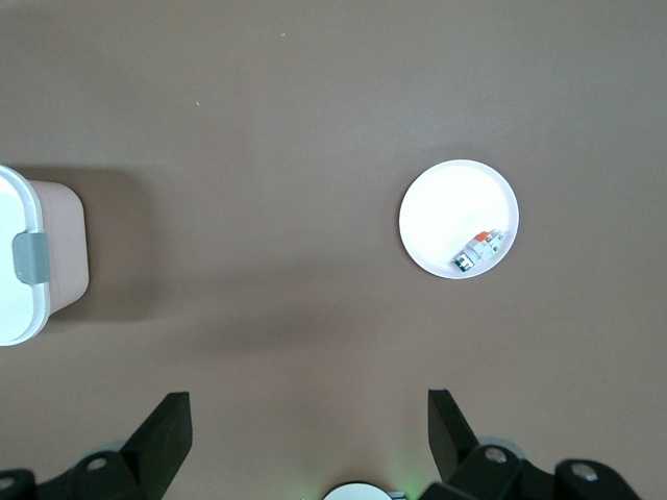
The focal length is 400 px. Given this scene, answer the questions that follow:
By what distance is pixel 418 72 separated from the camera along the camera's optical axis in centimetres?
60.7

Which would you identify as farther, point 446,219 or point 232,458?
point 232,458

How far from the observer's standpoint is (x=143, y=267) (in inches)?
25.97

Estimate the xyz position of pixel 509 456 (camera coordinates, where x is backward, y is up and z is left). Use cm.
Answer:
(-10.1, -5.2, -4.4)

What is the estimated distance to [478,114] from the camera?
615mm

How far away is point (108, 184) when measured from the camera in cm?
64.1

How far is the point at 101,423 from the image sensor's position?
0.70m

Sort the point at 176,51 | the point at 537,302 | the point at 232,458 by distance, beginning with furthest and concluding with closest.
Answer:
the point at 232,458
the point at 537,302
the point at 176,51

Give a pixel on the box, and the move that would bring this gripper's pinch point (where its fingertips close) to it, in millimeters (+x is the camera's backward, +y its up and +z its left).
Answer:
[25, 259], offset (-332, 49, 375)

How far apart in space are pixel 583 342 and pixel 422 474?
0.36 m

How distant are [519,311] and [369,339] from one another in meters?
0.25

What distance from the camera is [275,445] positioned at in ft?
2.30

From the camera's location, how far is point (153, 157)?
63.4 cm

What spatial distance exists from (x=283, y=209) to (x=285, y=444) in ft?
1.34

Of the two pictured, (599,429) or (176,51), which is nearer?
(176,51)

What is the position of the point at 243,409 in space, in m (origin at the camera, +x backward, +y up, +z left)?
(-0.693, -0.273, 0.159)

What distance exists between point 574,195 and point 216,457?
2.448 ft

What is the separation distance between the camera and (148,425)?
0.12 meters
